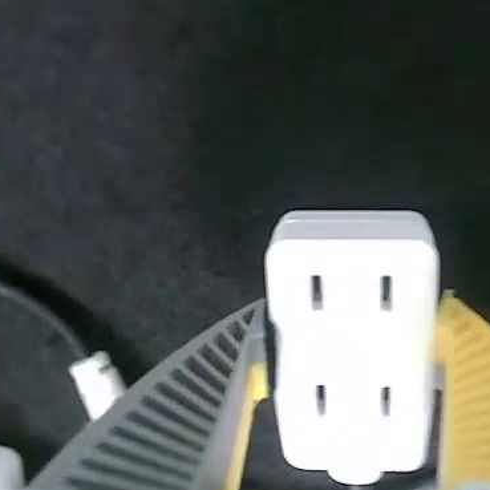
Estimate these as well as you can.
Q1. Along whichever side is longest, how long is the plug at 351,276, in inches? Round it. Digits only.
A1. 2

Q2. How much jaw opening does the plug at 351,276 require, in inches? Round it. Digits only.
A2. 1

